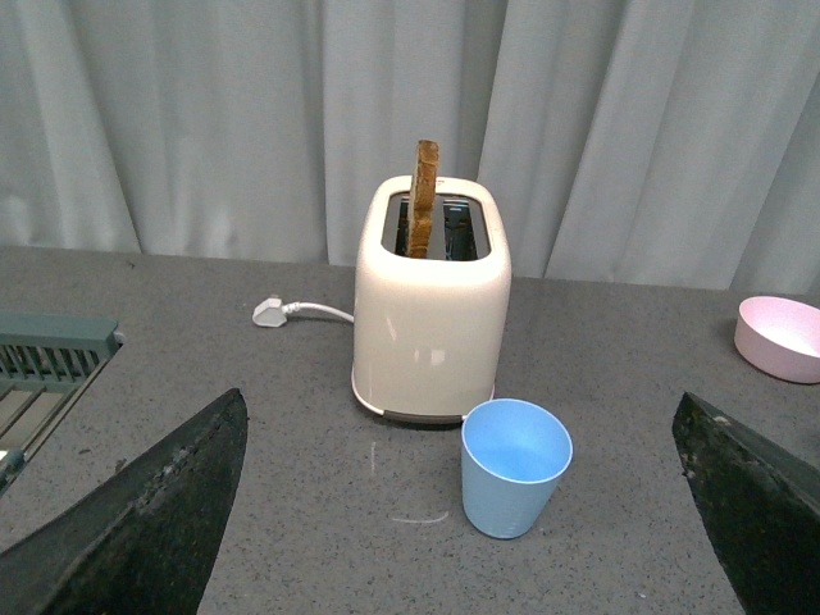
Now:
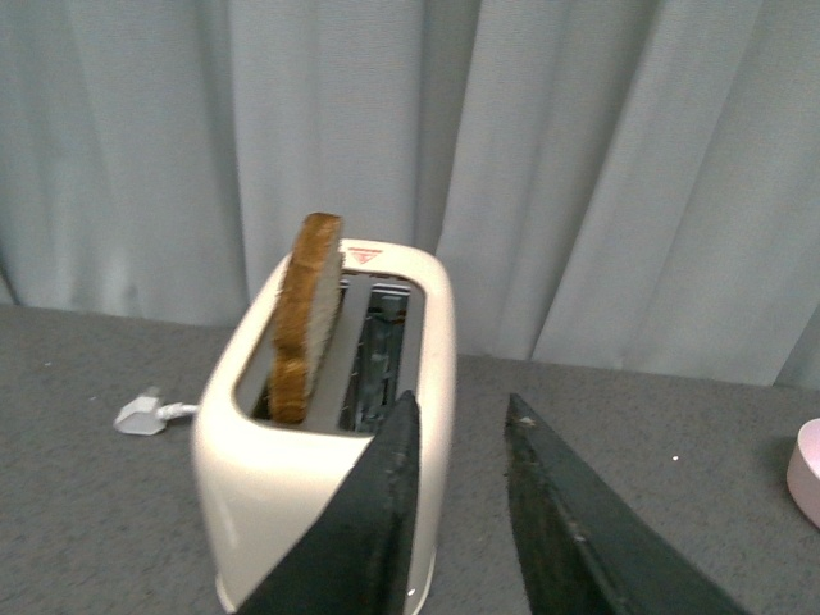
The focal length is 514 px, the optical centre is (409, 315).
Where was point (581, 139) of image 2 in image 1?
[576, 103]
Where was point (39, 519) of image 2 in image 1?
[217, 373]
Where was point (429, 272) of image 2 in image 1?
[479, 191]
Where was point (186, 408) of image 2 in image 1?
[302, 305]
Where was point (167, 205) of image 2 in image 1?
[270, 166]
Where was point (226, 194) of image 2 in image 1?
[315, 155]
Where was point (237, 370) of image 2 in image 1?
[380, 233]
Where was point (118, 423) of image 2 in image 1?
[255, 317]
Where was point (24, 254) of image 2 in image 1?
[153, 212]
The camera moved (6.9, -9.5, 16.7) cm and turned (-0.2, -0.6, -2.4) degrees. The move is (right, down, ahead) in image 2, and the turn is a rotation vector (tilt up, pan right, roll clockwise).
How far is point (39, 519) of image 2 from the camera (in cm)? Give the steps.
Same point in image 1: (217, 373)
Lens distortion: small
Without the rotation = (217, 373) rotated by (0.2, 0.6, 2.4) degrees = (221, 363)
Shift in x = 221 − 39 = 182 px
Pixels from centre = 221 − 409 = -188 px
Depth = (focal length × move right − pixels from centre × move ahead) ÷ shift = (514 × 6.9 − (-188) × 16.7) ÷ 182 = (3546.6 − (-3139.6)) ÷ 182 = 6686.2 ÷ 182 = 36.7 cm
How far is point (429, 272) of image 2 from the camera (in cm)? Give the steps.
Same point in image 1: (479, 191)
Lens distortion: small
Without the rotation = (479, 191) rotated by (0.2, 0.6, 2.4) degrees = (490, 192)
Shift in y = 192 − 272 = -80 px
Pixels from centre = 192 − 315 = -123 px
Depth = (focal length × move down − pixels from centre × move ahead) ÷ shift = (514 × (-9.5) − (-123) × 16.7) ÷ (-80) = (-4883 − (-2054.1)) ÷ (-80) = -2828.9 ÷ (-80) = 35.4 cm
